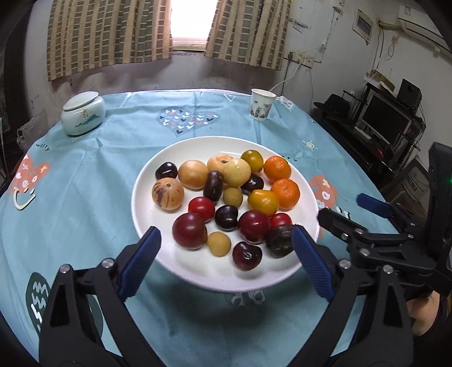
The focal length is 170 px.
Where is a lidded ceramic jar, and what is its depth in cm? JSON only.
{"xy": [83, 113], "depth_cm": 28.4}
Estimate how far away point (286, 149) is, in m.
0.377
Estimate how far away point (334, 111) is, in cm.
98.4
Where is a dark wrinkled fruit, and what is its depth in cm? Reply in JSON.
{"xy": [279, 240], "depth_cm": 16.9}
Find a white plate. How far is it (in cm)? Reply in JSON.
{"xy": [147, 181], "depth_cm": 22.1}
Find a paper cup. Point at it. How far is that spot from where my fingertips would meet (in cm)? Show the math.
Where the fingertips would meet: pixel (225, 224), depth: about 13.1 cm
Paper cup: pixel (261, 104), depth: about 44.5 cm
Ahead = object depth - fingertip depth = 44.5 - 13.1 = 31.4 cm
Right of the fingertips: about 9.8 cm
Down from the fingertips: about -24.3 cm
Distance = sqrt(ahead^2 + right^2 + down^2) = sqrt(31.4^2 + 9.8^2 + (-24.3)^2) = 40.9 cm
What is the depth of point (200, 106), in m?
0.479
